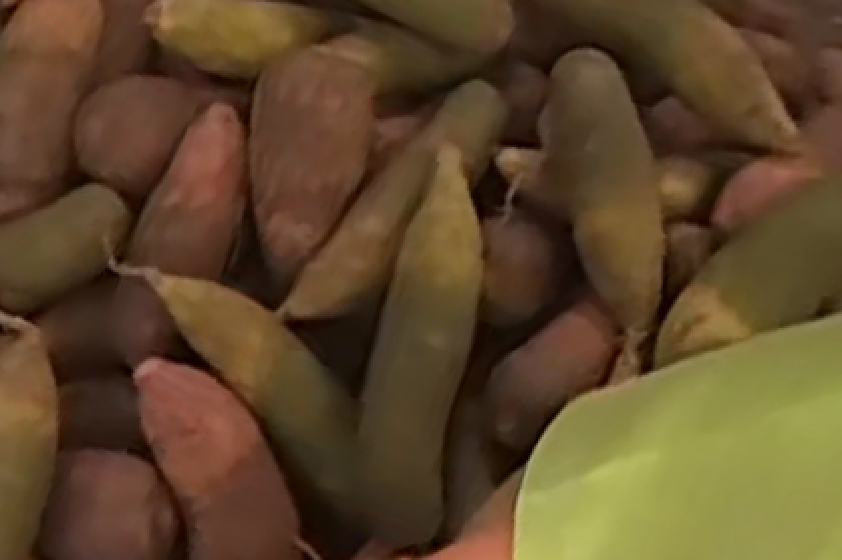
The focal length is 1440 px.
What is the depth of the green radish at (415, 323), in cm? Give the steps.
Edge pixels: (453, 145), (384, 547)
True size ≈ 24.5 cm
Size in the image = sqrt((453 - 384)^2 + (547 - 145)^2) = 408 px
Depth = focal length * true size / size in the image = 1440 * 24.5 / 408 = 86.5 cm
